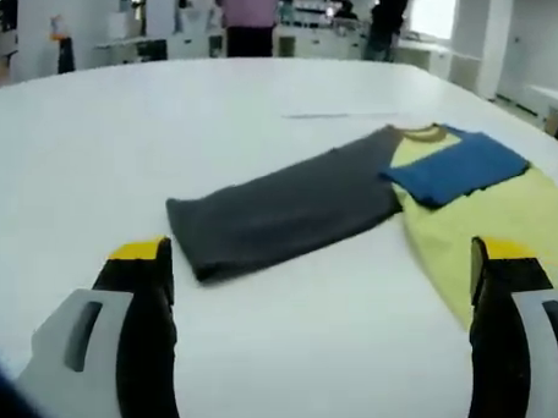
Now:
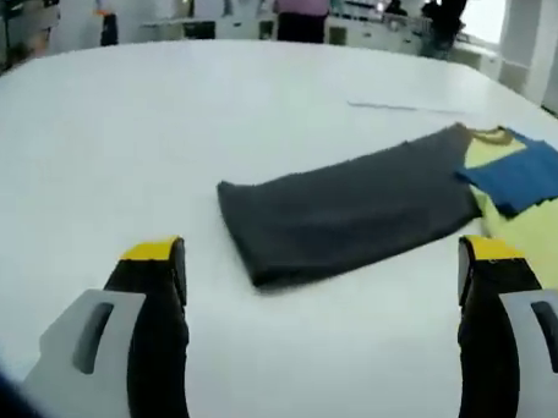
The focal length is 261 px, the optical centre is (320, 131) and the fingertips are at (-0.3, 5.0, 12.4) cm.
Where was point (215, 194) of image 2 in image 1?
[165, 209]
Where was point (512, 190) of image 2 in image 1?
[438, 183]
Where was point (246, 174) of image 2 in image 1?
[189, 188]
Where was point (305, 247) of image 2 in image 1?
[238, 247]
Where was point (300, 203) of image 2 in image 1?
[237, 211]
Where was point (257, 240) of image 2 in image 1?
[199, 243]
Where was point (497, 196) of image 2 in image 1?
[420, 191]
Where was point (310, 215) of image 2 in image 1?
[246, 221]
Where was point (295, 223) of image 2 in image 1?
[233, 228]
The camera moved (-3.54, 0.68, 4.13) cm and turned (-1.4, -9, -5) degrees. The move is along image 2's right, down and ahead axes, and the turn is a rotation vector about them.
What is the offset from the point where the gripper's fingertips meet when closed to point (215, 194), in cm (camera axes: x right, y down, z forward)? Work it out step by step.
In image 1: (165, 209)
Lens distortion: too large to triangulate
Depth: about 21.8 cm
Right of the camera: about -9.5 cm
Down from the camera: about 5.8 cm
Offset = (right, down, depth) - fingertips = (-9.5, 5.8, 21.8) - (-0.3, 5.0, 12.4) = (-9.2, 0.8, 9.4) cm
Between the fingers? no
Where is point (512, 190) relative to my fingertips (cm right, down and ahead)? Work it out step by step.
In image 1: (438, 183)
Lens distortion: too large to triangulate
Depth: about 24.4 cm
Right of the camera: about 23.0 cm
Down from the camera: about 7.1 cm
Offset = (right, down, depth) - fingertips = (23.0, 7.1, 24.4) - (-0.3, 5.0, 12.4) = (23.3, 2.1, 12.0) cm
Between the fingers? no
